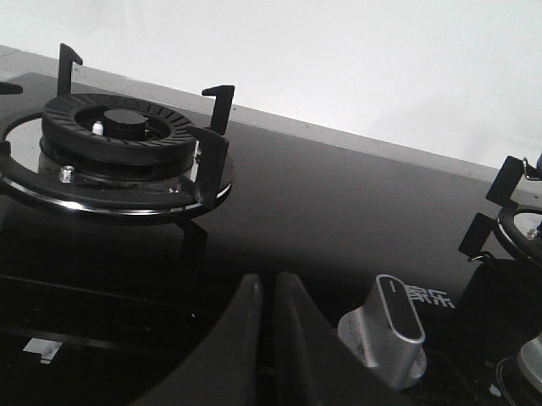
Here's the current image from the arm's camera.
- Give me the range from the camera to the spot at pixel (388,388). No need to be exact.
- 6 centimetres
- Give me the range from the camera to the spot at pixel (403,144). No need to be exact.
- 61 centimetres
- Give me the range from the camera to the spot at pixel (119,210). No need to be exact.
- 27 centimetres
